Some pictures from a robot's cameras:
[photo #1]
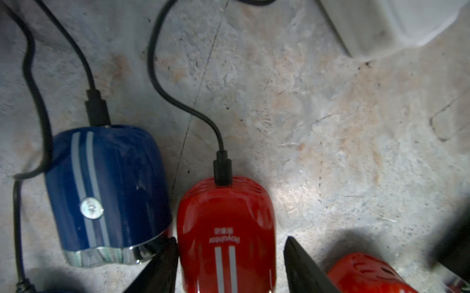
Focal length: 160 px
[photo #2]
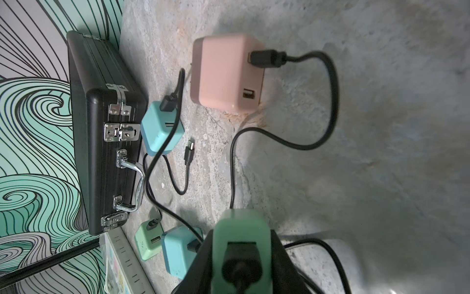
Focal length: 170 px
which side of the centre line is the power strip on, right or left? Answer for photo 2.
left

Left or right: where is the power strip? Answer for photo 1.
right

